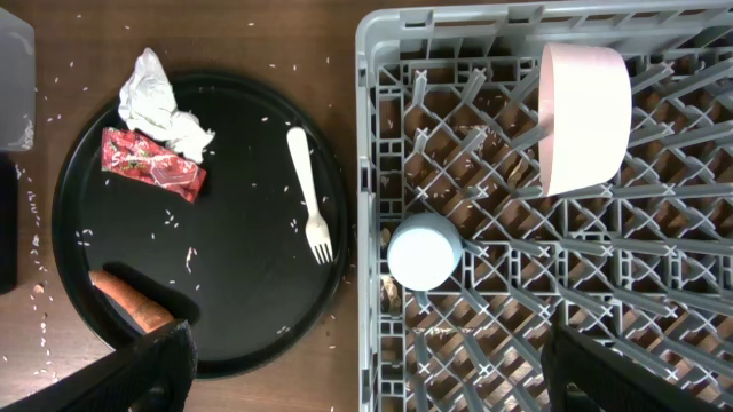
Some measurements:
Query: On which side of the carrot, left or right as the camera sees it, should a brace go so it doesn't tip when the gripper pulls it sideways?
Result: right
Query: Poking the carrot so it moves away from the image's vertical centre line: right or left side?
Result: right
